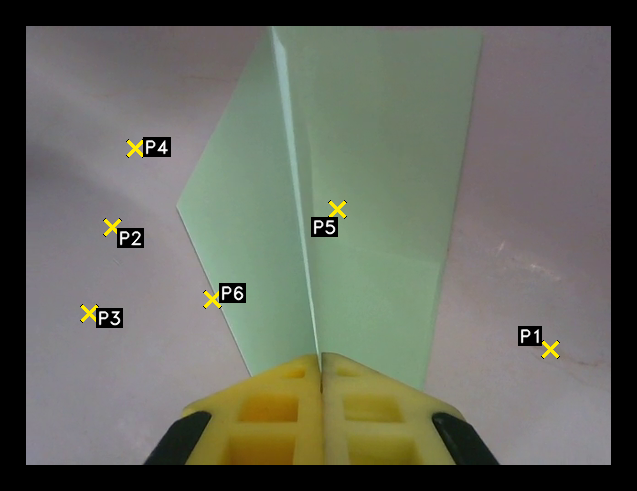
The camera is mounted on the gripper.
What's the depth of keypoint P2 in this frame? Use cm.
13.9

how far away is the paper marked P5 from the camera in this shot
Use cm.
12.7

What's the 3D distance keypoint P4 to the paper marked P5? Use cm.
9.3

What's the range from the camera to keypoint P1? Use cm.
10.1

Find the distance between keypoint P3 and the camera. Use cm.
12.7

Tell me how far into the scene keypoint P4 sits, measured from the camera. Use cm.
15.2

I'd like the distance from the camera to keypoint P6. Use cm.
12.2

